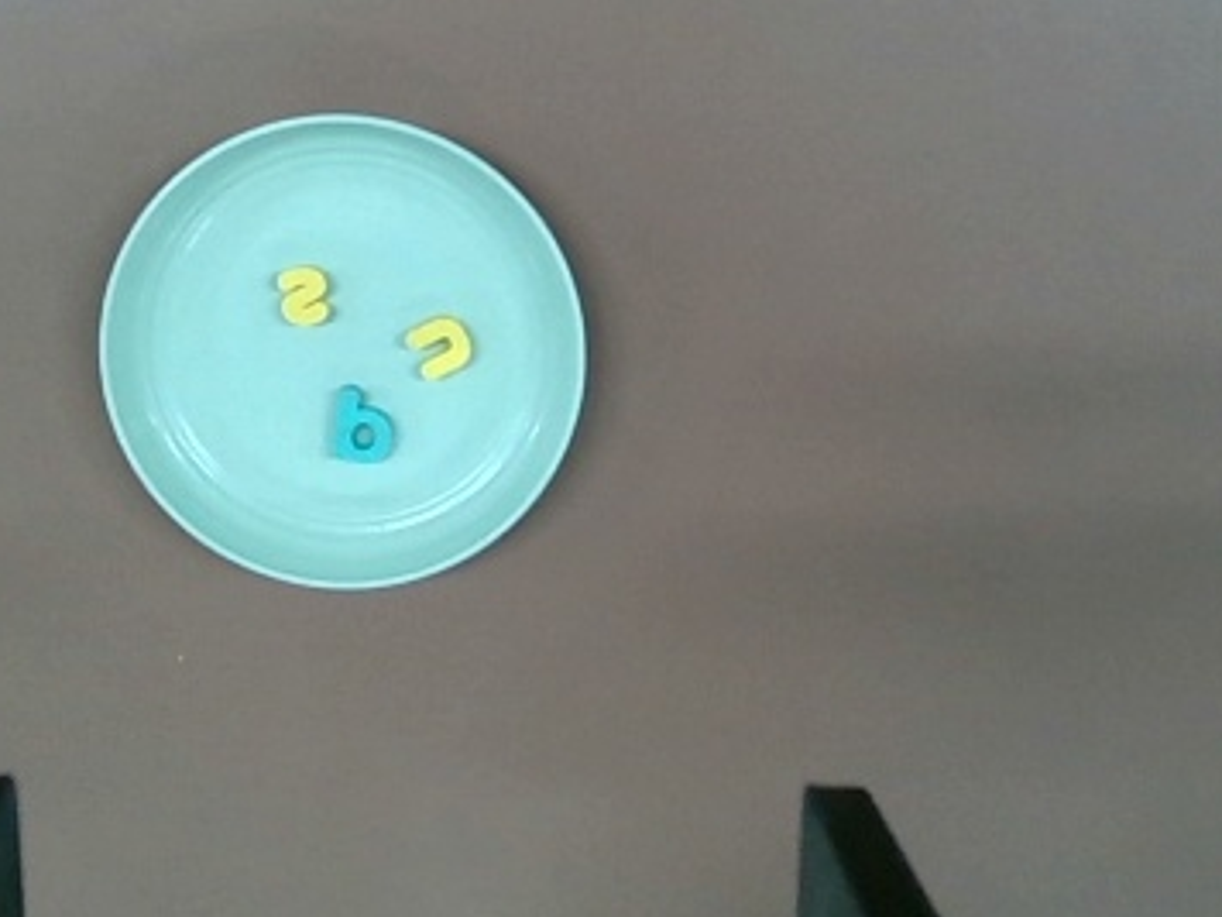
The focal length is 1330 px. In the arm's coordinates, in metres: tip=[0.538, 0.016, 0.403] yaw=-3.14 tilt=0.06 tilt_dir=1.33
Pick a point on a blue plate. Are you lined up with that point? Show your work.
Blue plate: at (283, 413)
Where the gripper would land: (488, 310)
Gap right in the image ≈ -0.088 m
Gap up in the image ≈ -0.044 m
Image right, in the arm's axes = (cos(yaw), sin(yaw)) = (cos(-3.14), sin(-3.14)) = (-1.000, -0.002)
Image up, in the arm's axes = (-sin(yaw), cos(yaw)) = (0.002, -1.000)
Move = gap right · image right + gap up · image up = -0.088 · (-1.000, -0.002) + (-0.044) · (0.002, -1.000) = (0.088, 0.044) m
New position = tip + move = (0.538, 0.016) + (0.088, 0.044) = (0.626, 0.060) m
Length of the move = √(0.088² + 0.044²) = 0.098 m
Lined up (within 0.02 m)? 0.098 ≥ 0.02, so no
